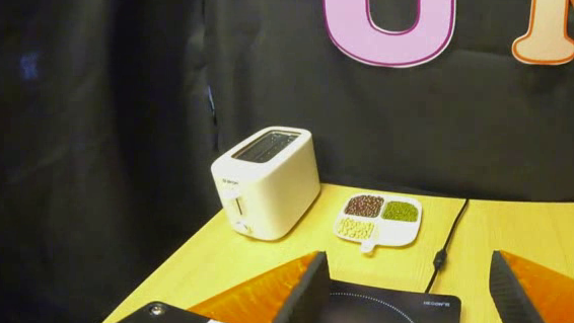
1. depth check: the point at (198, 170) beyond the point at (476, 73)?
yes
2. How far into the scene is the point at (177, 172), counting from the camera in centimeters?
78.0 cm
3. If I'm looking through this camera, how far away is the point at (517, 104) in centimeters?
42.1 cm
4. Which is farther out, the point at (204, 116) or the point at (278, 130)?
the point at (204, 116)
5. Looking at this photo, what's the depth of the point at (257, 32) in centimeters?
61.7 cm
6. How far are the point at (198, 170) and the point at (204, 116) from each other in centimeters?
15.3 cm
